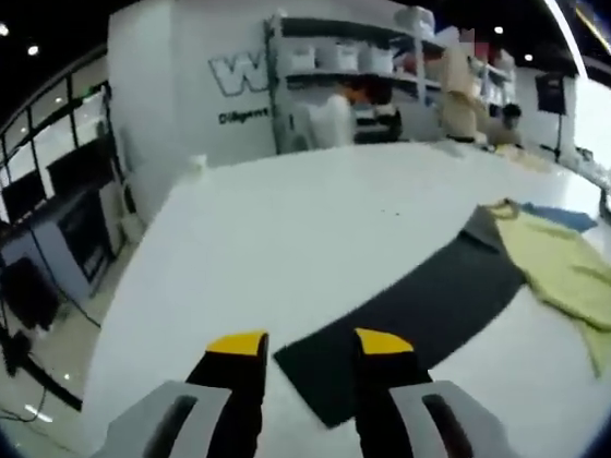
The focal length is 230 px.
- extra camera distance the point at (274, 110) compared to the point at (294, 193): 69.0 inches
- camera-nearest of the point at (288, 173) and the point at (360, 234): the point at (360, 234)
- the point at (406, 110)–the point at (155, 175) distance: 102.0 inches
- the point at (288, 173)–the point at (360, 234) distance: 14.5 inches
- the point at (428, 327) distance to camera: 7.5 inches
- the point at (406, 110) depth value: 78.4 inches
